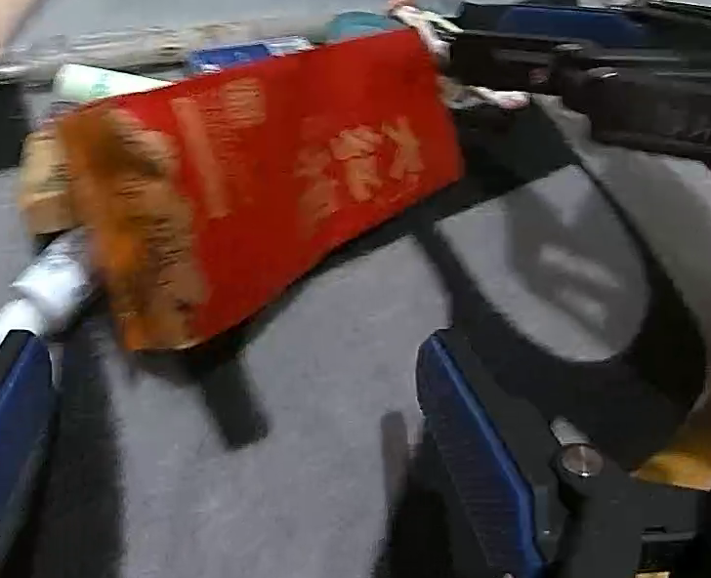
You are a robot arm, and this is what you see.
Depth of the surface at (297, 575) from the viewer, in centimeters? Approx. 12 cm
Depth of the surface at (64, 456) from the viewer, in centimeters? Approx. 12 cm
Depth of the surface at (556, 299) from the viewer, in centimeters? Approx. 19 cm
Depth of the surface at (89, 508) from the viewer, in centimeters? Approx. 12 cm
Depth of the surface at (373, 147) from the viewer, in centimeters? Approx. 17 cm
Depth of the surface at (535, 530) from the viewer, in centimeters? Approx. 7 cm
